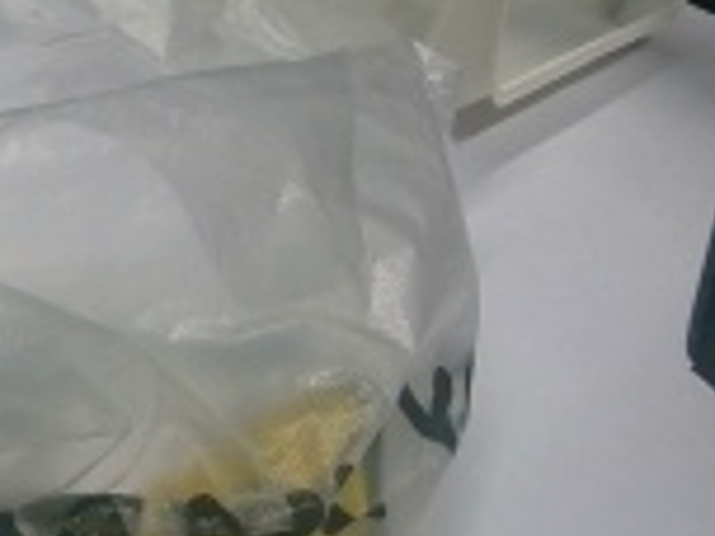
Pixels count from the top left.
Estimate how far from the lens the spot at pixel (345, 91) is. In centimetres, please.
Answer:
Somewhere near 21.6 centimetres.
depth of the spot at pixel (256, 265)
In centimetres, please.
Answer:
The camera is 18.1 centimetres from the spot at pixel (256, 265).
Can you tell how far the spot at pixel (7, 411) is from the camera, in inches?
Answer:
Somewhere near 5.6 inches.
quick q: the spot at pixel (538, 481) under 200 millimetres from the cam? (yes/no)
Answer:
no
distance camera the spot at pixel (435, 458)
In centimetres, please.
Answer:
It's roughly 22.3 centimetres from the lens.
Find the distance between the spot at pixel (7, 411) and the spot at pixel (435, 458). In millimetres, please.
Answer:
~106 millimetres
